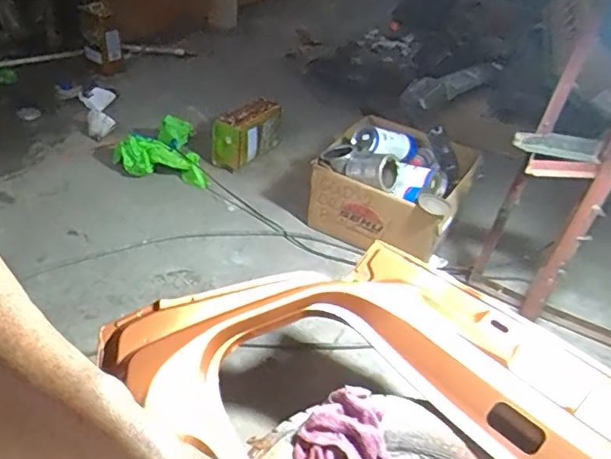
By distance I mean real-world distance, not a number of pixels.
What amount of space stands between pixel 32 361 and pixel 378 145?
139.7cm

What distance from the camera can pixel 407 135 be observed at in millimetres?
1654

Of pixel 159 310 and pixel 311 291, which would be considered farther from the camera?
pixel 311 291

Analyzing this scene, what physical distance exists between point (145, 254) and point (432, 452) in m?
0.902

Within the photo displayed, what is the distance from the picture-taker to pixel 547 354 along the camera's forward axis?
3.100ft

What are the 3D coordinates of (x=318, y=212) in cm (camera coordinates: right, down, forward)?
(3.5, -4.8, 157.0)

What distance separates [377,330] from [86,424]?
79.4 centimetres

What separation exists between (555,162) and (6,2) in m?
2.233

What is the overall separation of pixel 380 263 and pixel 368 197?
1.310 feet

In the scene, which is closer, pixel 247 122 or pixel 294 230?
pixel 294 230

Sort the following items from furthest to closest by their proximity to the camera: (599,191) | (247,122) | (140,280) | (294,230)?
(247,122)
(294,230)
(140,280)
(599,191)

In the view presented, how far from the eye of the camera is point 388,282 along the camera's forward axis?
3.459ft

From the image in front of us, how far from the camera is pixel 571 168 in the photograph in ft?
3.981

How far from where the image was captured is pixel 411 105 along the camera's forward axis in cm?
210.6

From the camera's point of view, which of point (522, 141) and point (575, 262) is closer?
point (522, 141)

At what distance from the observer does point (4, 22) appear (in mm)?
2256

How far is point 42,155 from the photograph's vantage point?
1802mm

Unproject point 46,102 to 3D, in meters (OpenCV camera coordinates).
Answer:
(-1.025, -0.501, 2.107)

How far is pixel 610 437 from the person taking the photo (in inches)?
33.67

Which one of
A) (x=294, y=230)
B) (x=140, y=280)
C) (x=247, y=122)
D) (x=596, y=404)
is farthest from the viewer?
(x=247, y=122)

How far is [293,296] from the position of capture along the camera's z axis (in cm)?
98.6

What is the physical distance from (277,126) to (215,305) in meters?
1.030

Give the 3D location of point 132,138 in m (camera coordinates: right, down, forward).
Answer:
(-0.544, -0.285, 1.693)
